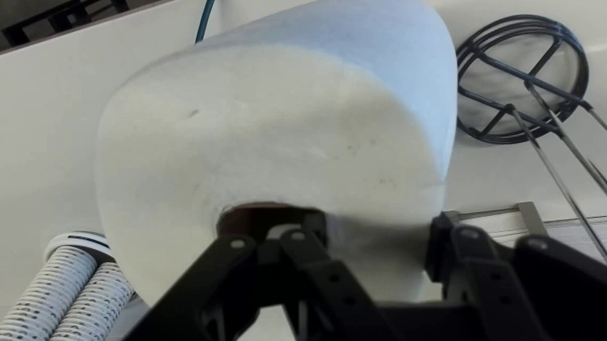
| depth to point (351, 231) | 143 millimeters |
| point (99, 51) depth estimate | 562 millimeters |
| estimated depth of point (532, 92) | 463 millimeters |
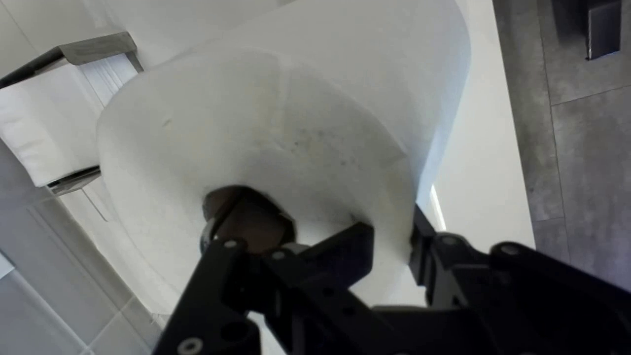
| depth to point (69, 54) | 395 millimeters |
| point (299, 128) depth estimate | 129 millimeters |
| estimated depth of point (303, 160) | 136 millimeters |
